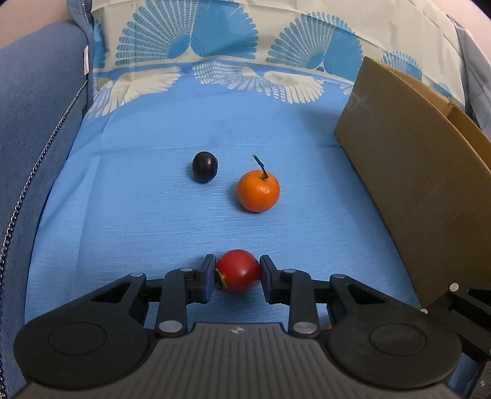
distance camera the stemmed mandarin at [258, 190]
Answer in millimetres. 189 mm.
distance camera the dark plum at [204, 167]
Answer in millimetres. 206 mm.
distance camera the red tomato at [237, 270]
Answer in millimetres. 137 mm.
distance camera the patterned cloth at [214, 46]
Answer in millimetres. 358 mm.
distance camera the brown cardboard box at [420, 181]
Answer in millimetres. 168 mm.
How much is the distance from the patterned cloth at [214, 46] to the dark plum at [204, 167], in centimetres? 30.9 cm.
